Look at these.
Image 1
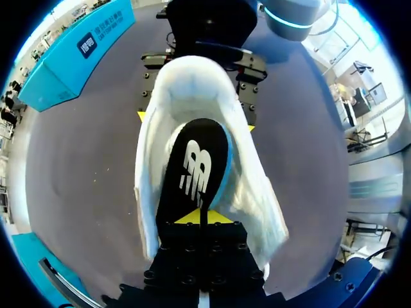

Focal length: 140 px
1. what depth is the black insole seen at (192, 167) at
Looking through the camera, the black insole seen at (192, 167) is about 4.3 inches away.
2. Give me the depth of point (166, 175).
From the viewpoint of this photo, point (166, 175) is 4.5 inches away.
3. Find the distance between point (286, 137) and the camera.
From the lens, point (286, 137) is about 7.3 inches away.
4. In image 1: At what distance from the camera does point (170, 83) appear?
The depth at point (170, 83) is 2.8 inches.
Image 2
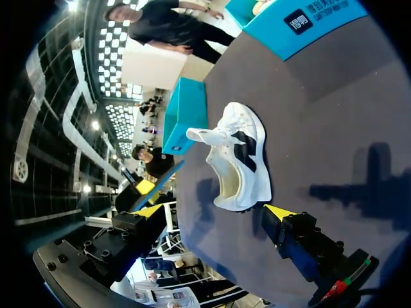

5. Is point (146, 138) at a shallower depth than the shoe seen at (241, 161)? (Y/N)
N.
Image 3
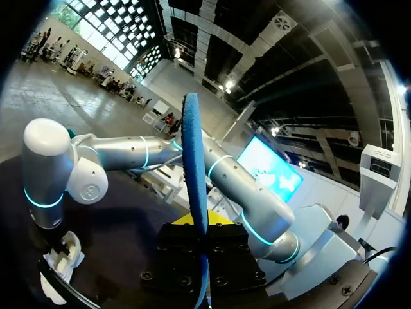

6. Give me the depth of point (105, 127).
The distance between the lens and point (105, 127) is 116.3 inches.
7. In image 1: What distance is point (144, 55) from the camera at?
Relative to the camera, point (144, 55) sits at a depth of 4.1 inches.
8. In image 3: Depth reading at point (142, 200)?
Seen from the camera, point (142, 200) lies at a depth of 31.7 inches.
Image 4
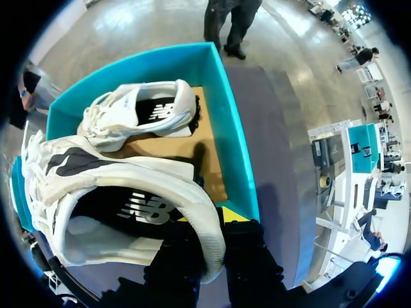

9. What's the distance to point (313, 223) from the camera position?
Point (313, 223) has a depth from the camera of 14.5 inches.
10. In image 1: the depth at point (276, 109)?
The distance between the lens and point (276, 109) is 7.6 inches.
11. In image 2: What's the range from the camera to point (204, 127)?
The z-distance from the camera to point (204, 127) is 22.5 inches.
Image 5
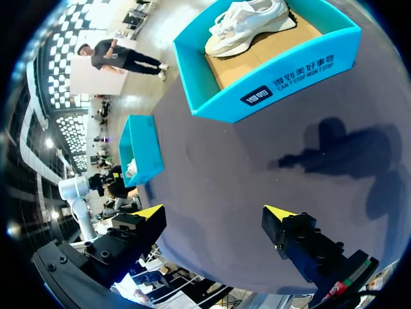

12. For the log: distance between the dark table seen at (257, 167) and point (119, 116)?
Going straight from the dark table seen at (257, 167) to point (119, 116) covers 230.0 inches.
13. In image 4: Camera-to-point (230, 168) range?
The distance between the lens and point (230, 168) is 9.2 inches.
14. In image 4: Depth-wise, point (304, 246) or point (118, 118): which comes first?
For point (304, 246) versus point (118, 118), closer to the camera is point (118, 118).
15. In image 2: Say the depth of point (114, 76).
In camera coordinates, point (114, 76) has a depth of 159.5 inches.
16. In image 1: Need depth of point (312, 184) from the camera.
The camera sees point (312, 184) at a depth of 6.9 inches.
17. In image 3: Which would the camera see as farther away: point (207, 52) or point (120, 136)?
Of point (207, 52) and point (120, 136), the camera is farther from point (207, 52).
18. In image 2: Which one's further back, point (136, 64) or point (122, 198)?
As for point (136, 64) and point (122, 198), the farther away is point (136, 64).
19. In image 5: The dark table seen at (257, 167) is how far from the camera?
By my estimate, the dark table seen at (257, 167) is 12.6 inches from the camera.
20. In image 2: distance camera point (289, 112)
The depth at point (289, 112) is 9.9 inches.
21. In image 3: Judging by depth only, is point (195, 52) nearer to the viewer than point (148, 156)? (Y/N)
N.
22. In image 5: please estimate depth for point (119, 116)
Looking through the camera, point (119, 116) is about 168.7 inches away.
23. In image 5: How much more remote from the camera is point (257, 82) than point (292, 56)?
Along the depth axis, point (257, 82) lies beyond point (292, 56) by 2.3 inches.
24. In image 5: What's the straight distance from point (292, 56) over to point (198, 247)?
Point (292, 56) and point (198, 247) are 27.4 inches apart.
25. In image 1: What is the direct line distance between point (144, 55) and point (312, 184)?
Between point (144, 55) and point (312, 184), the distance is 12.0 inches.
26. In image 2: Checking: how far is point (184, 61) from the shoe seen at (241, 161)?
In the real scene, point (184, 61) and the shoe seen at (241, 161) are separated by 232.9 inches, point to point.
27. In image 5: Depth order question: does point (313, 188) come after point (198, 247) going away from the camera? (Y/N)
N.
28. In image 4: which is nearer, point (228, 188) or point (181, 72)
Looking at point (228, 188) and point (181, 72), what sits nearer the lens is point (181, 72).
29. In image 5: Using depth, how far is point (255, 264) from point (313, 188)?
The vector from point (255, 264) to point (313, 188) has a length of 12.5 inches.
